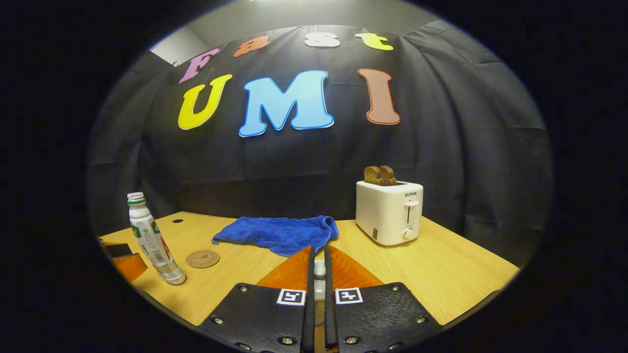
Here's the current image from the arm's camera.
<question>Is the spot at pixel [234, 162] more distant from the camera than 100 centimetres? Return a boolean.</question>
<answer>false</answer>
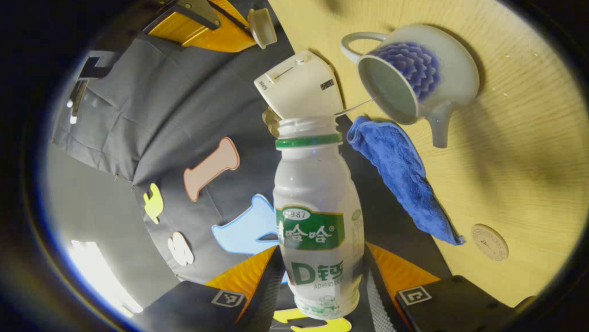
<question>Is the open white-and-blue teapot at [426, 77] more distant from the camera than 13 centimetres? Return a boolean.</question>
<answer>false</answer>
